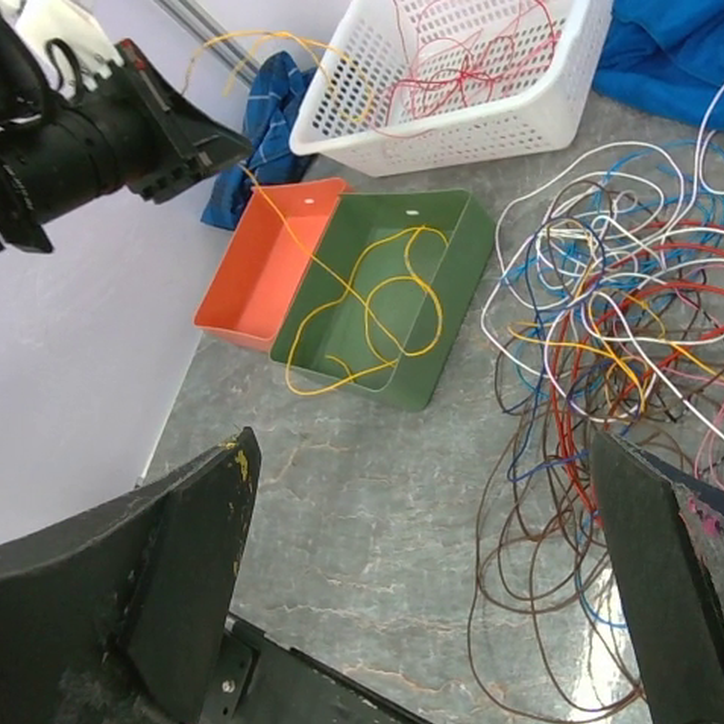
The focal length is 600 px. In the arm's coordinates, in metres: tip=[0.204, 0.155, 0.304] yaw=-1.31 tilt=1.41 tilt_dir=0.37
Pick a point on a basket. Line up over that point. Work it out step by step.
Basket: pixel (530, 113)
Where the gripper would land: (702, 590)
Offset right in the picture ≈ -0.034 m
Offset up in the picture ≈ 0.369 m
Picture right, in the arm's axes = (cos(yaw), sin(yaw)) = (cos(-1.31), sin(-1.31)) = (0.258, -0.966)
Picture up, in the arm's axes = (-sin(yaw), cos(yaw)) = (0.966, 0.258)
Move = offset right · picture right + offset up · picture up = -0.034 · (0.258, -0.966) + 0.369 · (0.966, 0.258) = (0.348, 0.128) m
Goal = tip + move = (0.204, 0.155) + (0.348, 0.128) = (0.552, 0.283) m
Length of the move = √(0.348² + 0.128²) = 0.371 m
Lined up before the move (within 0.02 m)? 0.371 ≥ 0.02, so no
